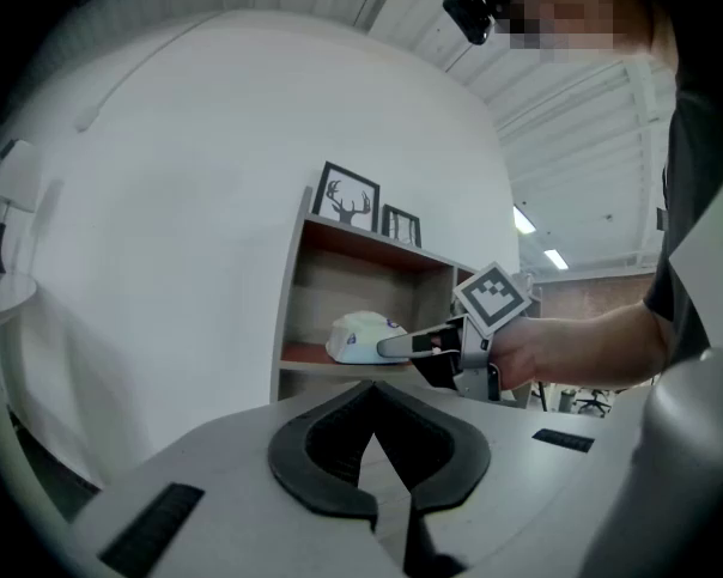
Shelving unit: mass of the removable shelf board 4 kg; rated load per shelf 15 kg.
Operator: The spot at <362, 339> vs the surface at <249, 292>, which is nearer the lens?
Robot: The spot at <362, 339>.
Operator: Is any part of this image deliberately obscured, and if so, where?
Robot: Yes, an area at the top right is pixelated.
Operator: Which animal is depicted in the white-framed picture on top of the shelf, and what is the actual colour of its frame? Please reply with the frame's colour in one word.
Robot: Black
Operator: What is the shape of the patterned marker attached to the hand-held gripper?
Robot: A square
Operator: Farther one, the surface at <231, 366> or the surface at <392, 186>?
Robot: The surface at <392, 186>.
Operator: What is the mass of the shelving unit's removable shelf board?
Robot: The removable shelf board has a mass of 4 kg.
